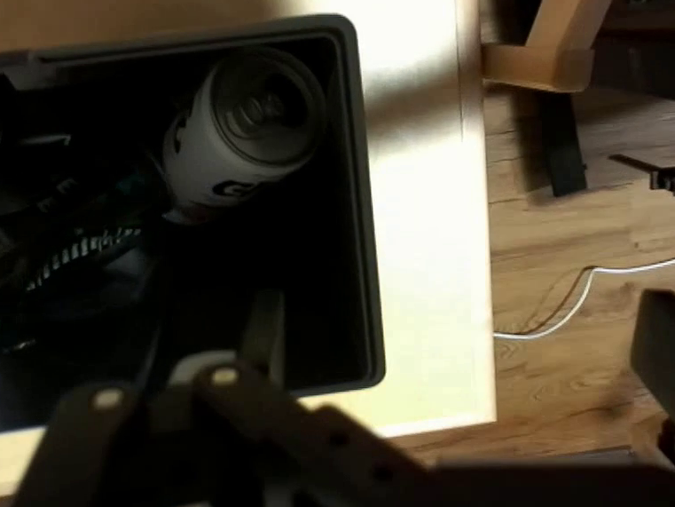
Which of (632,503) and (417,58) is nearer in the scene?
(632,503)

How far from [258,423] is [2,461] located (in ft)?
2.280

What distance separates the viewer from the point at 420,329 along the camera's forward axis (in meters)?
0.665

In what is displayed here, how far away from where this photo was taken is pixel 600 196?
1.497m

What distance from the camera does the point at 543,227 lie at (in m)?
1.515

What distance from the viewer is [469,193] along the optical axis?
0.625 meters

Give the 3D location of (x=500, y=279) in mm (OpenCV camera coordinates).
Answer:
(393, 61, 1569)

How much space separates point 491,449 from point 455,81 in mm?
1387

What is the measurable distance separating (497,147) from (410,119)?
2.958ft

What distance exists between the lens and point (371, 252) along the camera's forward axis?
0.253 meters

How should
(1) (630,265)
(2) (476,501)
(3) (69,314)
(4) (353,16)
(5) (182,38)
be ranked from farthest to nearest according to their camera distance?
(1) (630,265)
(4) (353,16)
(3) (69,314)
(5) (182,38)
(2) (476,501)

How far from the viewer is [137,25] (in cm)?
55.0

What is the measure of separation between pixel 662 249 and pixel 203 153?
5.020 ft

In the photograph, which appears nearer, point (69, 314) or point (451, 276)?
point (69, 314)

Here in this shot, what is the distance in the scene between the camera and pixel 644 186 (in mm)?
1505

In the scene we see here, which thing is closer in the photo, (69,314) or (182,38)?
(182,38)

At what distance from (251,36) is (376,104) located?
0.375 meters

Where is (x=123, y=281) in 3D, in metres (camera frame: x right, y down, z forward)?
(-0.131, 0.017, 0.398)

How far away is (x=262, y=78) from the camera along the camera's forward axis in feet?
0.913

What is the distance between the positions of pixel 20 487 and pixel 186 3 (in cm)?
52.7

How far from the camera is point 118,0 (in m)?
0.543

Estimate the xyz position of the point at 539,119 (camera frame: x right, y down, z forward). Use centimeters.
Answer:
(43.7, -29.0, 140.4)

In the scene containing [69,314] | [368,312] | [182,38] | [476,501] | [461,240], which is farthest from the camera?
[461,240]
